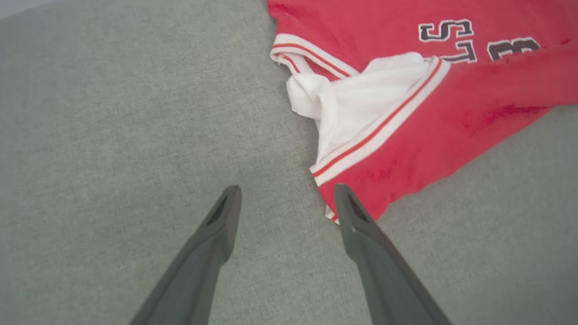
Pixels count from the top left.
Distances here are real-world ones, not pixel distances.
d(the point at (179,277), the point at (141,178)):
156 millimetres
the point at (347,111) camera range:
191 millimetres
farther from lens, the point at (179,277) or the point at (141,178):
the point at (141,178)
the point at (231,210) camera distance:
88 millimetres
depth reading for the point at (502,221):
212 millimetres
